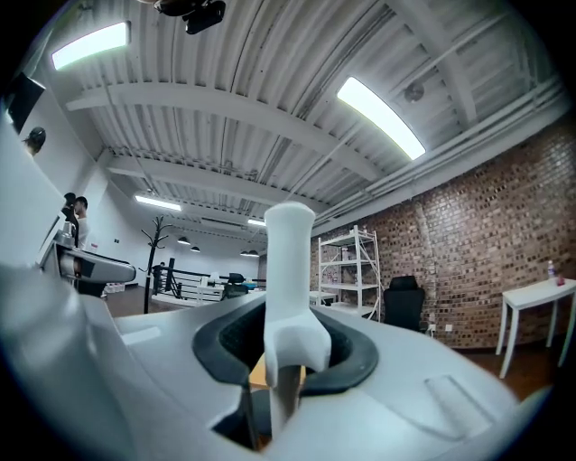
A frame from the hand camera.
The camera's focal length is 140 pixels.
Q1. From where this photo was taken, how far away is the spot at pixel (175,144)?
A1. About 1.61 metres.

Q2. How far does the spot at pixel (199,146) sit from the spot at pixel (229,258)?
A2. Somewhere around 4.23 metres.

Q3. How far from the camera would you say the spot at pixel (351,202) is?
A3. That's 2.50 metres.

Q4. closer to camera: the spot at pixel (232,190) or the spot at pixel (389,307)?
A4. the spot at pixel (389,307)

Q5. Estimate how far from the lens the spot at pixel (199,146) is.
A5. Estimated at 1.74 metres.

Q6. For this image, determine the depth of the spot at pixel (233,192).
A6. 2.41 metres or so.

